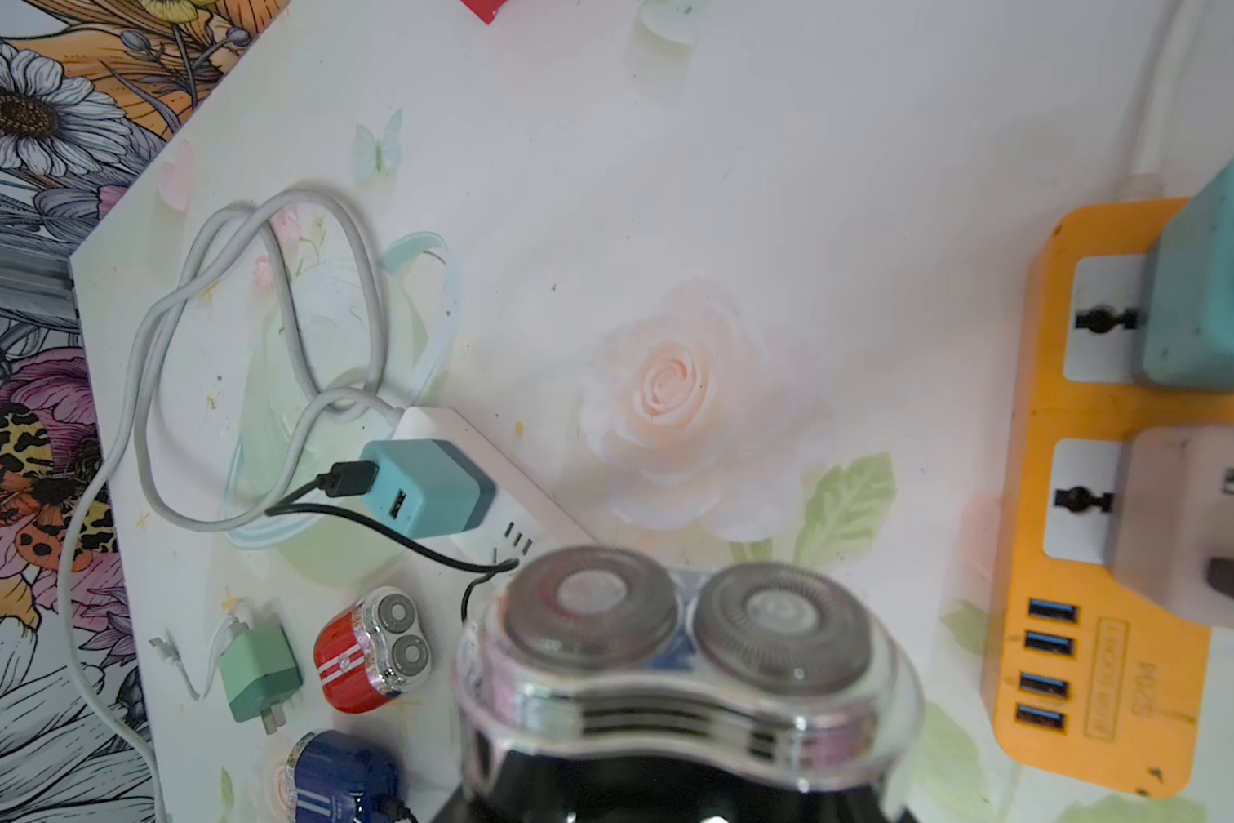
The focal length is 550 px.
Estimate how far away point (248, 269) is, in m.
0.387
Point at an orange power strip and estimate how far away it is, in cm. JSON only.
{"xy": [1094, 662], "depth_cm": 16.4}
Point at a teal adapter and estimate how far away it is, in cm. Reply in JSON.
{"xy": [431, 496], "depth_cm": 22.8}
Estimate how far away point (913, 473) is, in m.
0.211
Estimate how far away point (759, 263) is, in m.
0.234
